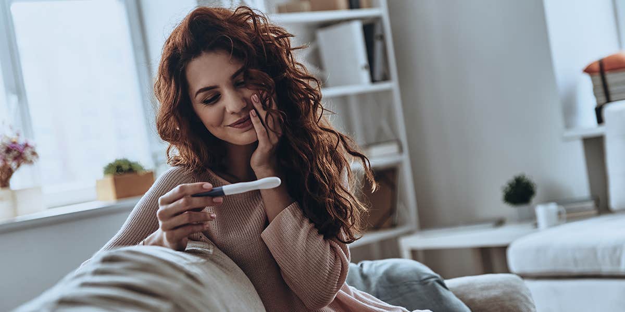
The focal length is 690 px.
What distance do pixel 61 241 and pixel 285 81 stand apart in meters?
1.63

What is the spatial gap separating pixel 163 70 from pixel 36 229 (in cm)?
152

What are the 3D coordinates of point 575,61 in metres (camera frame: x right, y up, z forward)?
(1.19, 0.43, 3.11)

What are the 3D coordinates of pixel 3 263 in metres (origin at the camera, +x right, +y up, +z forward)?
(-1.11, -0.39, 2.47)

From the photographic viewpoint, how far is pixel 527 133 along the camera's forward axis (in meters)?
3.18

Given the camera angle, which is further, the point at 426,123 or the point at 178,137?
the point at 426,123

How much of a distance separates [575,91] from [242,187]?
97.7 inches

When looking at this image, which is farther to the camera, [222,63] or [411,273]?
[411,273]

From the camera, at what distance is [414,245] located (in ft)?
10.4

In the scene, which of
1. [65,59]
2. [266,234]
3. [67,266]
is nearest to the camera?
[266,234]

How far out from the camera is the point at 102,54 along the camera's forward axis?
3195 millimetres

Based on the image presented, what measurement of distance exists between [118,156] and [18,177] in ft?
1.59

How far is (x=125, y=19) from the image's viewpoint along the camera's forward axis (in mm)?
3248

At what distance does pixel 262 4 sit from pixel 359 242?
1.21 metres

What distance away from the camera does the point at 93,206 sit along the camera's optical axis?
108 inches

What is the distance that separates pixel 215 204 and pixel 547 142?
2.42m

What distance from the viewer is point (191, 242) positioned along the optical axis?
1.07 meters

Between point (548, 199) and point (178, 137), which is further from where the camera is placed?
point (548, 199)

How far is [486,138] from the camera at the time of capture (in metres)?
3.35

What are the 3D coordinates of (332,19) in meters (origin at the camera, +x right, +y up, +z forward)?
(0.10, 0.66, 3.33)

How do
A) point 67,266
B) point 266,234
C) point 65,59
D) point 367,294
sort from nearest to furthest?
point 266,234 < point 367,294 < point 67,266 < point 65,59

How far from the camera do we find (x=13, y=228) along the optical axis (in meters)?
2.48

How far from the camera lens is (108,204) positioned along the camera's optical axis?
272 centimetres
